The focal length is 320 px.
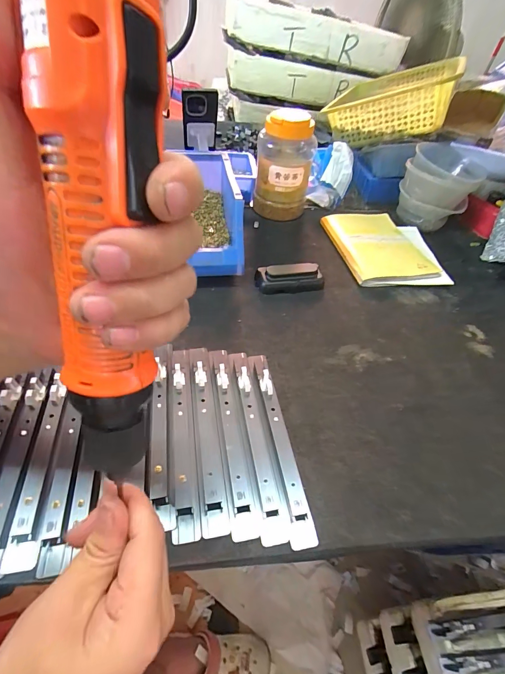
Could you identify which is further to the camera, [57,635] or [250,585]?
[250,585]

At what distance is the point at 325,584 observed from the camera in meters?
0.79

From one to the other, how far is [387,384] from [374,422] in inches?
2.35

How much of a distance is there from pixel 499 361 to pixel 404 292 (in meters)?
0.16

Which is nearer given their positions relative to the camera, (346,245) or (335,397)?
(335,397)

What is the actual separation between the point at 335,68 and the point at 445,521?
1215 millimetres

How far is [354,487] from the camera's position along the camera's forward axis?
1.023 feet

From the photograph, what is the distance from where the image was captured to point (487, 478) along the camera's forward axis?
12.88 inches

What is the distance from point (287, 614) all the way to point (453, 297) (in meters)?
0.81

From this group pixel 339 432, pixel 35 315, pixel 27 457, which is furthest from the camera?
pixel 339 432

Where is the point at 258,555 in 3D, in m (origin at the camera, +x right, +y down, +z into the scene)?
(0.005, 0.183, 0.267)

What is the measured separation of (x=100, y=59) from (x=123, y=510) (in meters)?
0.21

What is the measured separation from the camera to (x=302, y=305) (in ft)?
1.60

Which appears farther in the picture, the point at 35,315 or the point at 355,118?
the point at 355,118

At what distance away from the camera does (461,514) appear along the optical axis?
0.981ft

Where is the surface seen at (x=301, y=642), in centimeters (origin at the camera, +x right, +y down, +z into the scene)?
(11.3, 71.2, 74.3)

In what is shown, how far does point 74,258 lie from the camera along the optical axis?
4.82 inches

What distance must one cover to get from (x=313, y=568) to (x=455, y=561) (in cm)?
41.2

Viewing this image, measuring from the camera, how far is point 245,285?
0.50 metres

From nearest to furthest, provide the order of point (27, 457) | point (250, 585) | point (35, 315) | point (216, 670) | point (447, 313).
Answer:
1. point (35, 315)
2. point (27, 457)
3. point (447, 313)
4. point (216, 670)
5. point (250, 585)

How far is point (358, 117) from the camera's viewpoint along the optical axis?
0.68m

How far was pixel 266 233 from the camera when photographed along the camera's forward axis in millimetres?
623

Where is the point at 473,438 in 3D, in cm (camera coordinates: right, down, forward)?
(25.0, 11.5, 35.9)
